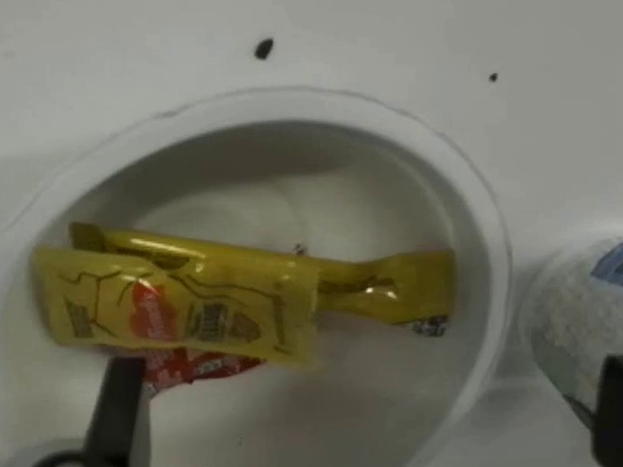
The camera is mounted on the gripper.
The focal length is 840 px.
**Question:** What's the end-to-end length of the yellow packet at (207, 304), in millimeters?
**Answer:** 77 mm.

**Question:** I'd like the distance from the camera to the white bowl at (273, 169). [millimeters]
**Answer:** 246 mm.

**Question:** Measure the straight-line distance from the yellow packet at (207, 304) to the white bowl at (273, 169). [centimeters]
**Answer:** 4.5 cm.

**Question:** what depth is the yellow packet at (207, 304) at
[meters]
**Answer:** 0.237 m.

